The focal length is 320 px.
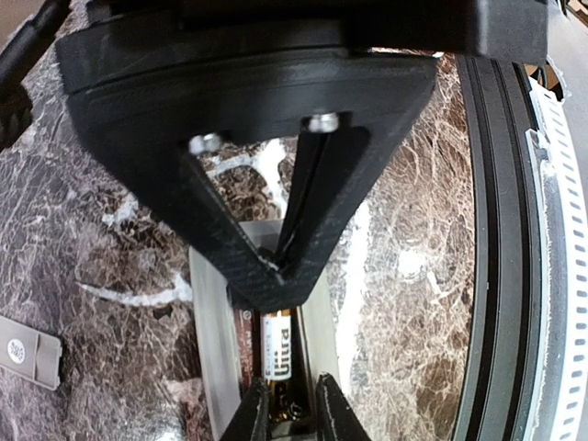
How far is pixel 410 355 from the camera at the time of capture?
12.4 cm

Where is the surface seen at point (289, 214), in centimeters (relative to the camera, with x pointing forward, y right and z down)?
(8.8, 0.1, -0.2)

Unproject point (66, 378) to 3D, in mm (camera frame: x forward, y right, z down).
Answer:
(100, -93, 67)

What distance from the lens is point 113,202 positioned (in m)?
0.124

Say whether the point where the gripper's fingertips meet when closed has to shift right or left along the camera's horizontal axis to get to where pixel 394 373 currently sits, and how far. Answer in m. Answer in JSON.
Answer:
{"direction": "right", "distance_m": 0.044}

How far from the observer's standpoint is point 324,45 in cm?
4.1

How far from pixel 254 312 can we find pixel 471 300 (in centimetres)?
10.8

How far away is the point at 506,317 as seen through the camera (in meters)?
0.135

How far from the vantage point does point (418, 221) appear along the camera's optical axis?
0.466 ft

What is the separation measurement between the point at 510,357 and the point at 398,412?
73 mm

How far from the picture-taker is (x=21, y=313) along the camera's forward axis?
10.3 cm

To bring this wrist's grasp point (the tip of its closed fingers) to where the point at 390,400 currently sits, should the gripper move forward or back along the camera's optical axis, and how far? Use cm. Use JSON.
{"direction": "forward", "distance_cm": 2.4}

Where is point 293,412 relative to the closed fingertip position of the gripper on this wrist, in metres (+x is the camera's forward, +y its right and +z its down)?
(0.000, 0.000, 0.010)

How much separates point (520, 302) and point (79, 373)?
221 mm

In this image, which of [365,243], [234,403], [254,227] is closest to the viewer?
[234,403]

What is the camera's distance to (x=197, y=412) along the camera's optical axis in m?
0.106

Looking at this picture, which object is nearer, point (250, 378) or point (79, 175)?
point (250, 378)

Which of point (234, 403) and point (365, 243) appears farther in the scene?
point (365, 243)

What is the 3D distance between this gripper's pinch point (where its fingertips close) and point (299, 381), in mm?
6

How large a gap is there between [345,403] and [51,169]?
0.158 m

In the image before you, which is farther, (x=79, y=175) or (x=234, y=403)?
(x=79, y=175)

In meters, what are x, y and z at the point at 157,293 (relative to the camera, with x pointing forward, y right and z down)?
(0.117, -0.051, 0.029)

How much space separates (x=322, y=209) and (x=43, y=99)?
17.3cm

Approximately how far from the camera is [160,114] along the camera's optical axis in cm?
4.1

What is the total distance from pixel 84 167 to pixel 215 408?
119 millimetres

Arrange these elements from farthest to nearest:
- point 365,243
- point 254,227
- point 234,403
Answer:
point 365,243, point 254,227, point 234,403

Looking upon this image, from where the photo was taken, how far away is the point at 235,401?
9.1cm
